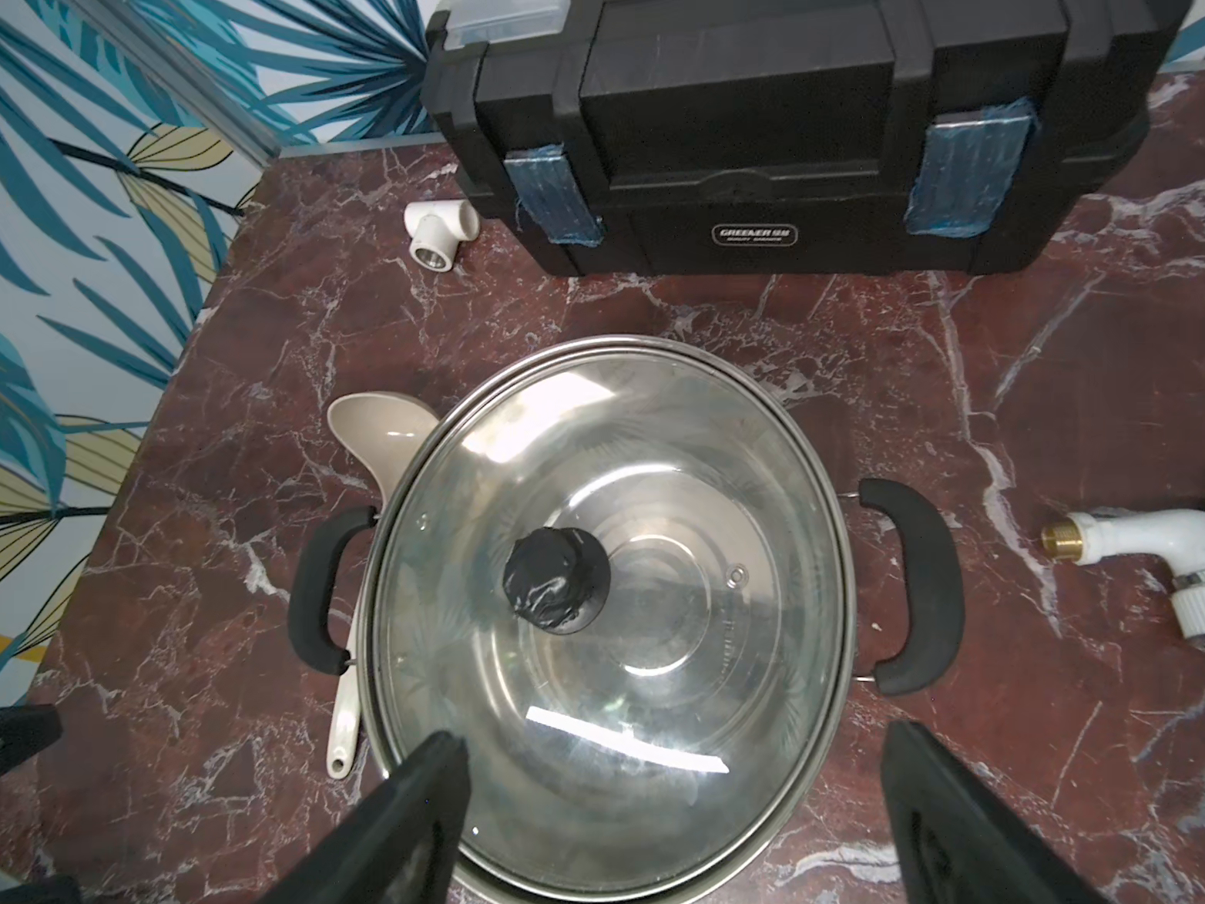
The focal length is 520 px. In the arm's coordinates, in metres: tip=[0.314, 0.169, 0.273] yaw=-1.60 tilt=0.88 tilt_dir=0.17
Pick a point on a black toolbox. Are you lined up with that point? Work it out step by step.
Black toolbox: at (786, 119)
Going straight down, the gripper lands at: (767, 702)
Error right in the image ≈ 0.038 m
Error up in the image ≈ 0.274 m
Image right, in the arm's axes = (cos(yaw), sin(yaw)) = (cos(-1.60), sin(-1.60)) = (-0.029, -1.000)
Image up, in the arm's axes = (-sin(yaw), cos(yaw)) = (1.000, -0.029)
Move = error right × image right + error up × image up = 0.038 × (-0.029, -1.000) + 0.274 × (1.000, -0.029) = (0.273, -0.046) m
New position = tip + move = (0.314, 0.169) + (0.273, -0.046) = (0.587, 0.123) m
Distance to move = √(0.273² + (-0.046)²) = 0.277 m
Lined up (within 0.02 m)? 0.277 ≥ 0.02, so no
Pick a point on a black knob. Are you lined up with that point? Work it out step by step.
Black knob: at (558, 581)
Going straight down, the gripper lands at: (767, 702)
Error right in the image ≈ -0.073 m
Error up in the image ≈ 0.046 m
Image right, in the arm's axes = (cos(yaw), sin(yaw)) = (cos(-1.60), sin(-1.60)) = (-0.029, -1.000)
Image up, in the arm's axes = (-sin(yaw), cos(yaw)) = (1.000, -0.029)
Move = error right × image right + error up × image up = -0.073 × (-0.029, -1.000) + 0.046 × (1.000, -0.029) = (0.048, 0.072) m
New position = tip + move = (0.314, 0.169) + (0.048, 0.072) = (0.362, 0.241) m
Distance to move = √(0.048² + 0.072²) = 0.087 m
Lined up (within 0.02 m)? 0.087 ≥ 0.02, so no
